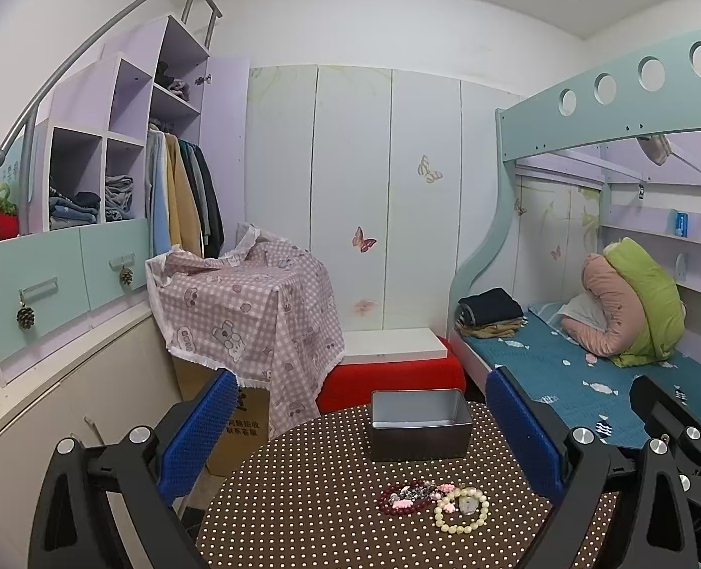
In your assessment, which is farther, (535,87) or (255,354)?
(535,87)

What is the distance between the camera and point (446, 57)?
137.5 cm

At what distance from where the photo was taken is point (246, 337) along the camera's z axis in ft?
2.825

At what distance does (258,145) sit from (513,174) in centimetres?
140.1

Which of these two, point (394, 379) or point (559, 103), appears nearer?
point (559, 103)

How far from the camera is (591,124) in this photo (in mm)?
750

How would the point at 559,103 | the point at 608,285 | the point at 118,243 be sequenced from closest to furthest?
the point at 118,243, the point at 559,103, the point at 608,285

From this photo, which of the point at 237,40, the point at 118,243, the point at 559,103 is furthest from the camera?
the point at 237,40

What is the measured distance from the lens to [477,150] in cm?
149.9

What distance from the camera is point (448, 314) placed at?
1711mm

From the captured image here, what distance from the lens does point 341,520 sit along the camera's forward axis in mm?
289

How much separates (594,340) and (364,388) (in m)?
1.151

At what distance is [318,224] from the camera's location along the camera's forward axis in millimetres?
1561

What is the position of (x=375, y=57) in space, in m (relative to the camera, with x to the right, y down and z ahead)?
(0.125, -1.245, 1.366)

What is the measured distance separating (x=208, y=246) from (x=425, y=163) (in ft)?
3.790

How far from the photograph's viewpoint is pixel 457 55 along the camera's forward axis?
1371 mm

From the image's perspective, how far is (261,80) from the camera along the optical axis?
1354mm

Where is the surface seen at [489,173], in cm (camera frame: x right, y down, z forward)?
(77.0, -62.1, 152.9)

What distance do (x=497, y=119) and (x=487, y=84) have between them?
0.245 meters

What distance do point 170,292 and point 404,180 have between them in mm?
1218

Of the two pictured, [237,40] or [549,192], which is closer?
[237,40]

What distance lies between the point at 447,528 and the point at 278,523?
0.642 feet

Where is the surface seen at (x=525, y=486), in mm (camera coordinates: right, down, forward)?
(230, 272, 300)
